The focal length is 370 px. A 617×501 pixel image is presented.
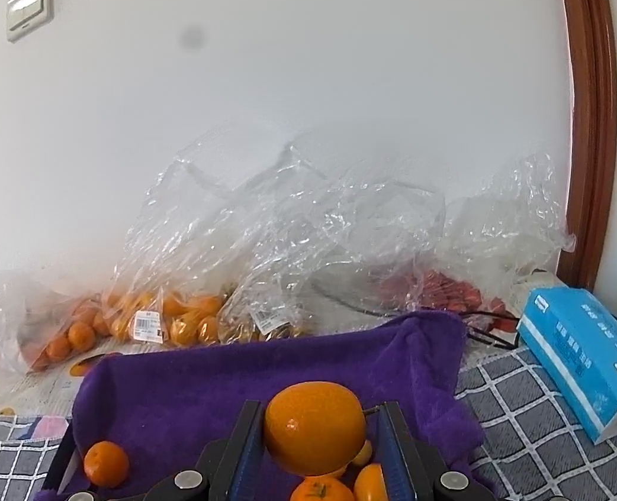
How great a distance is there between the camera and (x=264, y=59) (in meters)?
0.403

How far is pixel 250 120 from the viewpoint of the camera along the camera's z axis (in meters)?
0.430

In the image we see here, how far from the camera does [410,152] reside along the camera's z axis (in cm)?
45.4

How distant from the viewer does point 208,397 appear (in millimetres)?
318

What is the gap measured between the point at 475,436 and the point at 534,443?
7.6cm

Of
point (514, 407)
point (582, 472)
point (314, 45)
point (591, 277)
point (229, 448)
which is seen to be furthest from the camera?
point (591, 277)

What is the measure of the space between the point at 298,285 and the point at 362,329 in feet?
0.265

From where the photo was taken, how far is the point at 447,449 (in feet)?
0.662

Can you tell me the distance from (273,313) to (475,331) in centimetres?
21.6

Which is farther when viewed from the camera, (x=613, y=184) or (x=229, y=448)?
(x=613, y=184)

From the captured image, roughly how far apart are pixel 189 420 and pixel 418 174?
0.399 m

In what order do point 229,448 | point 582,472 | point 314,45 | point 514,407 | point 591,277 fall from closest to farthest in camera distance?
point 229,448 < point 582,472 < point 514,407 < point 314,45 < point 591,277

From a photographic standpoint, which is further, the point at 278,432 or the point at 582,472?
the point at 582,472

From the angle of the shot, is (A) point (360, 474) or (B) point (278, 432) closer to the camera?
(B) point (278, 432)

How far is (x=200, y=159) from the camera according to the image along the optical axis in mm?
442

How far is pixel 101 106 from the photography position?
404mm

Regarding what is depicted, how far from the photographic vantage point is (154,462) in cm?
25.0

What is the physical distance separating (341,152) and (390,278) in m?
0.184

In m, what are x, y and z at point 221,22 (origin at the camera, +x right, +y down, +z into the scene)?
(-0.107, -0.288, 0.380)

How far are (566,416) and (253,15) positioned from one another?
53.2 centimetres

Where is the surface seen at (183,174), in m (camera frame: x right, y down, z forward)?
(-0.130, -0.083, 0.363)

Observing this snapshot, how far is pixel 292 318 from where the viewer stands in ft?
1.213

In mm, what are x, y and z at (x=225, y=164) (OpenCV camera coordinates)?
(-103, -111, 448)
